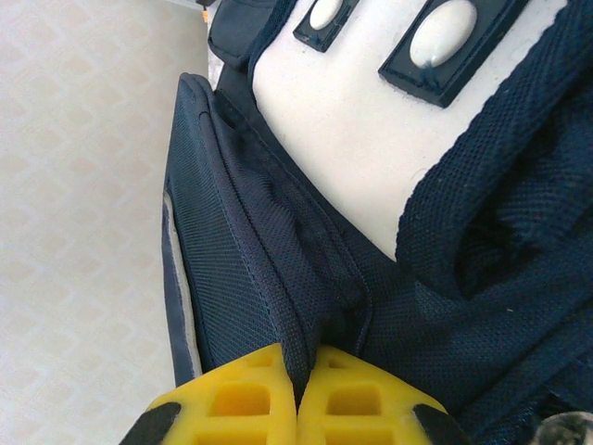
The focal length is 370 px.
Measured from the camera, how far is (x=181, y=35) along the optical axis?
56.0 centimetres

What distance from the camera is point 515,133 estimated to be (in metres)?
0.060

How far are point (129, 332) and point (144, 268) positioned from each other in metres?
0.093

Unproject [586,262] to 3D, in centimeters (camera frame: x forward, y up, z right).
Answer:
(6.7, -0.7, 5.3)

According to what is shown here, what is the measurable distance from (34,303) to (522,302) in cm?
54.5

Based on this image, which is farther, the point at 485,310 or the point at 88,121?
the point at 88,121

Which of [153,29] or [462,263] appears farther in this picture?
[153,29]

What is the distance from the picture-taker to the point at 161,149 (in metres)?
0.546

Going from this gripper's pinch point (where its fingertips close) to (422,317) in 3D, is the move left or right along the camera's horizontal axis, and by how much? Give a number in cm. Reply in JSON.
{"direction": "right", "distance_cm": 2.9}

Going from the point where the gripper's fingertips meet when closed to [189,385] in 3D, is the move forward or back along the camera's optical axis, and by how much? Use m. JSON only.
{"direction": "back", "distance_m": 0.023}

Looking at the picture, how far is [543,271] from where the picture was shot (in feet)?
0.224

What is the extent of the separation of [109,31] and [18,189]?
0.812 feet

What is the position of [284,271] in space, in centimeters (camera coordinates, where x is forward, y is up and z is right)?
(8.4, -1.1, -0.3)

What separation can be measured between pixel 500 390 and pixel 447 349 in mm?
13

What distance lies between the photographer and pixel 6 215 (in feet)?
1.445

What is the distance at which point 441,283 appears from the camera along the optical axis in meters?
0.073

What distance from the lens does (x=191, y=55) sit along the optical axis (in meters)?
0.569

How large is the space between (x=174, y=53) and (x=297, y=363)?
0.594m

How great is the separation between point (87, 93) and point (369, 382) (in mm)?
553

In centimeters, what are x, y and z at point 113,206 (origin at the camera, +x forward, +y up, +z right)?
(50.9, 2.7, -25.6)

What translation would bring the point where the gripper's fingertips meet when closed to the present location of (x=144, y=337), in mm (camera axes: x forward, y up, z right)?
(441, -130, -225)

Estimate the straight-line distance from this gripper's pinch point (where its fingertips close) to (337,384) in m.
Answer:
0.024

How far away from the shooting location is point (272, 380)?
72 mm

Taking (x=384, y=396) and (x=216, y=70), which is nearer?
(x=384, y=396)

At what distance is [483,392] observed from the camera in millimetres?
78
